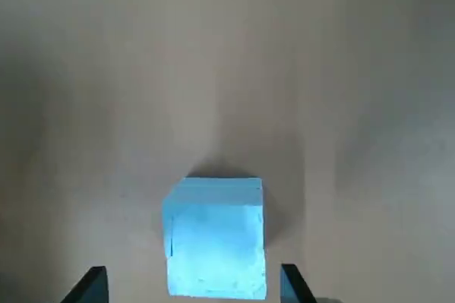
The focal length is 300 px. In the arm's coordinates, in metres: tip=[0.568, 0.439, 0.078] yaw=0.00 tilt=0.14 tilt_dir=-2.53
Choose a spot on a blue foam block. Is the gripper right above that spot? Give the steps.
Blue foam block: pixel (216, 238)
Where the gripper would land: (198, 262)
Gap right in the picture ~ 0.010 m
Gap up in the picture ~ 0.015 m
Picture right, in the arm's axes = (cos(yaw), sin(yaw)) = (cos(0.00), sin(0.00)) = (1.000, 0.000)
Picture up, in the arm's axes = (-sin(yaw), cos(yaw)) = (0.000, 1.000)
Move = gap right * picture right + gap up * picture up = 0.010 * (1.000, 0.000) + 0.015 * (0.000, 1.000) = (0.010, 0.015) m
New position = tip + move = (0.568, 0.439) + (0.010, 0.015) = (0.578, 0.454) m
Distance to move = sqrt(0.010**2 + 0.015**2) = 0.018 m
Lined up (within 0.02 m)? 0.018 < 0.02, so yes
